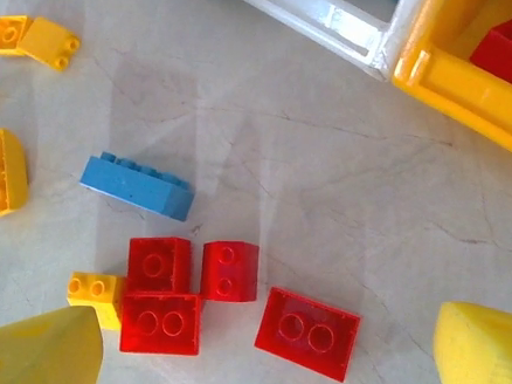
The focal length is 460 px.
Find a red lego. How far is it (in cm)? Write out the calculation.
Pixel: (304, 333)
Edges: (262, 318), (351, 349)
Apparent size = sqrt((351 - 262)^2 + (349 - 318)^2) = 94 px
Real size: about 4.7 cm
Distance from the camera = focal length * real size / apparent size = 460 * 4.7 / 94 = 23.0 cm
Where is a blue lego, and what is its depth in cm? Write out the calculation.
Pixel: (136, 186)
Edges: (85, 165), (190, 203)
Apparent size = sqrt((190 - 85)^2 + (203 - 165)^2) = 112 px
Real size: about 7.0 cm
Distance from the camera = focal length * real size / apparent size = 460 * 7.0 / 112 = 28.8 cm
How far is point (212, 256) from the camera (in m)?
0.253
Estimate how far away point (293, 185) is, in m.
0.276
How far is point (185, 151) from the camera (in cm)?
30.5
